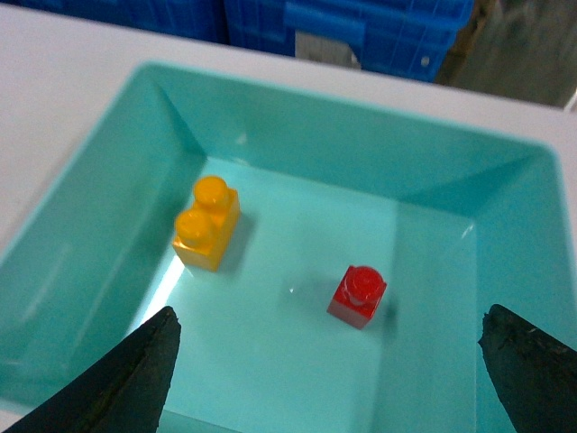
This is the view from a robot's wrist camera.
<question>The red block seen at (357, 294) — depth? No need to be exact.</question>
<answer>Its depth is about 10 in.</answer>
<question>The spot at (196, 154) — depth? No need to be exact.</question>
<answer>Its depth is about 14 in.</answer>
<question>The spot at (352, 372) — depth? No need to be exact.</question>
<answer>Its depth is about 11 in.</answer>
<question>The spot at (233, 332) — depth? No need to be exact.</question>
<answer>Its depth is about 11 in.</answer>
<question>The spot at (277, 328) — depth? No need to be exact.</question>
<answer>Its depth is about 11 in.</answer>
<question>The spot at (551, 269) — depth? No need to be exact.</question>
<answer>Its depth is about 9 in.</answer>
